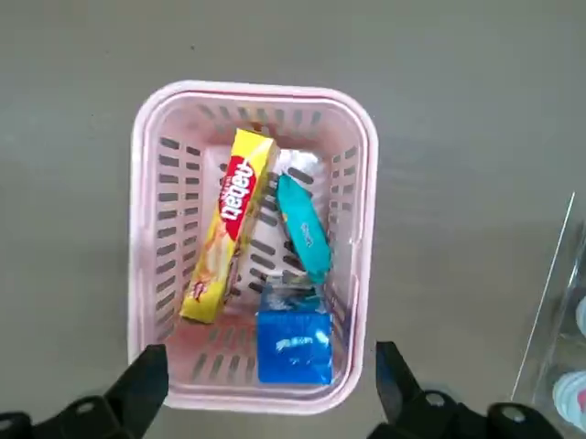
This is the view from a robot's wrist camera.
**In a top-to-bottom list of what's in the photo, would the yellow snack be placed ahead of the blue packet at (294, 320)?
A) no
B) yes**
B) yes

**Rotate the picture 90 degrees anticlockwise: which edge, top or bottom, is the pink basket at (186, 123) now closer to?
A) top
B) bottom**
B) bottom

